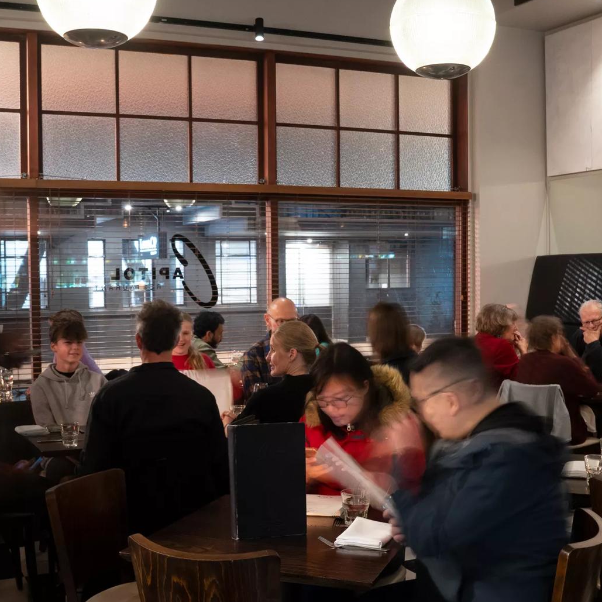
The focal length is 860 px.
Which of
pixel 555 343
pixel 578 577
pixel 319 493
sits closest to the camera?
pixel 578 577

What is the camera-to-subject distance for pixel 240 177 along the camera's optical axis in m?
6.42

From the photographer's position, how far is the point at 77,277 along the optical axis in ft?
19.4

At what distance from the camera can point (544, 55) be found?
24.2 ft

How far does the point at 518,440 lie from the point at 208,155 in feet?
15.5

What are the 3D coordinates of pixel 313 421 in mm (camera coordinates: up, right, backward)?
(-449, 47, -3200)

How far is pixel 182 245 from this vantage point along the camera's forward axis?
20.3ft

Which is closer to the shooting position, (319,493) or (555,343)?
(319,493)

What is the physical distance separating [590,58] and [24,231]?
4530mm

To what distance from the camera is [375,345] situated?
4.20 metres

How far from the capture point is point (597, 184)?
301 inches

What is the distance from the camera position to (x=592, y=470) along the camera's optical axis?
10.7 ft

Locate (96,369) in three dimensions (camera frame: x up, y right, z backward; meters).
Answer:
(-0.41, -1.21, -5.04)

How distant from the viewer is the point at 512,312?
561 cm

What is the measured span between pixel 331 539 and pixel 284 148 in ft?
14.9

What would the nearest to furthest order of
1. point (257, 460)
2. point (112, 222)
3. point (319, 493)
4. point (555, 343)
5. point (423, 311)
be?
1. point (257, 460)
2. point (319, 493)
3. point (555, 343)
4. point (112, 222)
5. point (423, 311)

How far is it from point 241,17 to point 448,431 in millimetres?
4817

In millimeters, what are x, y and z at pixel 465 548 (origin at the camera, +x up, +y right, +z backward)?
(-561, 373, -1957)

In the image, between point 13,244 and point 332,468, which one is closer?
point 332,468

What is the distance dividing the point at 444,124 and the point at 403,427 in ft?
15.3

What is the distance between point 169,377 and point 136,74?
12.1ft

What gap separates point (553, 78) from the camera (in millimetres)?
7270

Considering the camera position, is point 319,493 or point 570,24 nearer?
point 319,493
